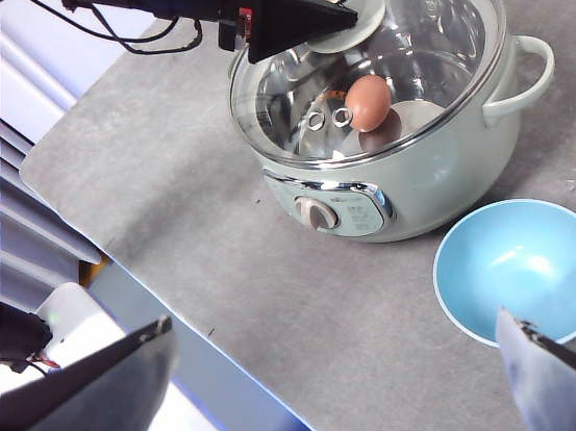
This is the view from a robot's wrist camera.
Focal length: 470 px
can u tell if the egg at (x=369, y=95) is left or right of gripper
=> right
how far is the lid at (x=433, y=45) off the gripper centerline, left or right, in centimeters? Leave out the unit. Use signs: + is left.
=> -8.9
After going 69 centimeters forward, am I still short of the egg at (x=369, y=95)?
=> no
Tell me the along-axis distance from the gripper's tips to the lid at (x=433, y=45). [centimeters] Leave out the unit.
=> 36.9
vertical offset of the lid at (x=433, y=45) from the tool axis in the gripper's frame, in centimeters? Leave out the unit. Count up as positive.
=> 8.2
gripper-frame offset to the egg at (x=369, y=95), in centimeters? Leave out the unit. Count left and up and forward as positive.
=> (-2.6, 3.9, 33.8)
